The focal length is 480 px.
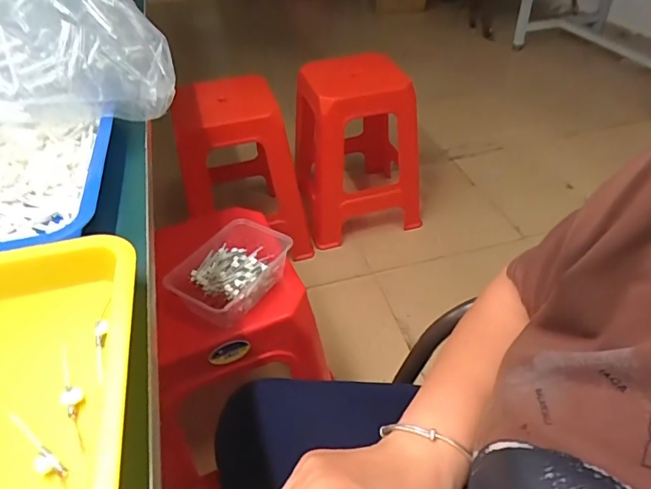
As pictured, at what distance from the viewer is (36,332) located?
13.56 inches

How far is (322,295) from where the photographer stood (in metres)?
1.308

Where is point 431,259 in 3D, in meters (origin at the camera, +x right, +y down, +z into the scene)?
(0.309, 0.045, 1.392)

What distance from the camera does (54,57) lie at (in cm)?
50.6

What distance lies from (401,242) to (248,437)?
100.1cm

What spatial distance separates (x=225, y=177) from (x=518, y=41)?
1.544 metres

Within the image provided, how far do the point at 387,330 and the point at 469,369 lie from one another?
0.900 metres

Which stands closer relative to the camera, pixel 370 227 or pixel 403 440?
pixel 403 440

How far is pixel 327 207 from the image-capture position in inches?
55.51

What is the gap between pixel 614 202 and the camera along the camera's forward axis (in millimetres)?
268

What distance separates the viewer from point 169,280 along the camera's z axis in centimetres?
66.2

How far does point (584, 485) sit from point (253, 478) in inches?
15.96

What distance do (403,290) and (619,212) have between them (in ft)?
3.495

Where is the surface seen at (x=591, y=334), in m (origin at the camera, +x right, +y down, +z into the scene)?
(0.150, 0.051, 0.269)

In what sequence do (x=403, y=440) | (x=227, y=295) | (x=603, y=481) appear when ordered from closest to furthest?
(x=603, y=481) → (x=403, y=440) → (x=227, y=295)

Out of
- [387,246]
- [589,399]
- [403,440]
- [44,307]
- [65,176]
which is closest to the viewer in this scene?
[589,399]

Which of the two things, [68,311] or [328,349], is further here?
[328,349]

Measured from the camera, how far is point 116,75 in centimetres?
52.0

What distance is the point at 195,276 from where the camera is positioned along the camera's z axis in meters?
0.688

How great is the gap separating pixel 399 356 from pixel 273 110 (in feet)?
2.272

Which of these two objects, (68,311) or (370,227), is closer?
(68,311)

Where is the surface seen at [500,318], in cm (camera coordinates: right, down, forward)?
(14.2, 6.0, 38.6)

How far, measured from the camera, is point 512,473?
0.815 feet
